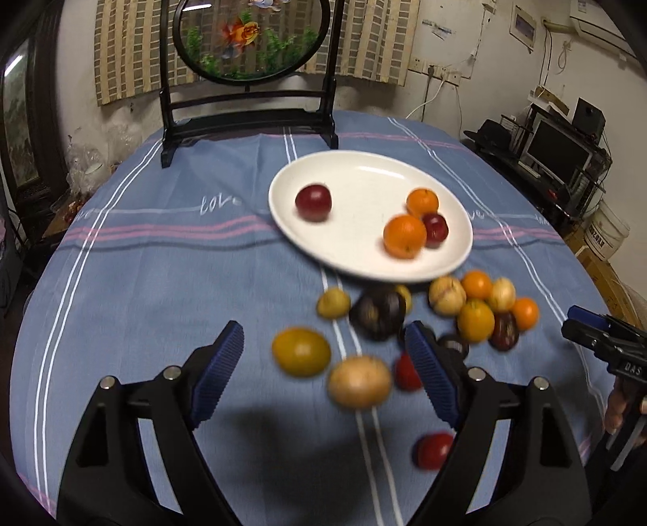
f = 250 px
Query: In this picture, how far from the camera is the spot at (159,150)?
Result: Maybe 16.1 inches.
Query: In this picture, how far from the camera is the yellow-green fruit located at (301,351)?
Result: Maybe 6.1 inches.
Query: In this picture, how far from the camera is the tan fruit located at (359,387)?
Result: Maybe 5.7 inches.
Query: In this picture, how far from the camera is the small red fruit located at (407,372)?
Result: Maybe 6.2 inches.
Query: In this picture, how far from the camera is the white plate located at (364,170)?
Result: Maybe 14.6 inches.
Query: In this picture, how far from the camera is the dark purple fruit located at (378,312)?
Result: Maybe 7.4 inches.
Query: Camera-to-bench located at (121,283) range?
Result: 7.7 inches from the camera.
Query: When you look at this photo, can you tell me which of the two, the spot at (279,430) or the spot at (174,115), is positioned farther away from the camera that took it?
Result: The spot at (174,115), I'd say.
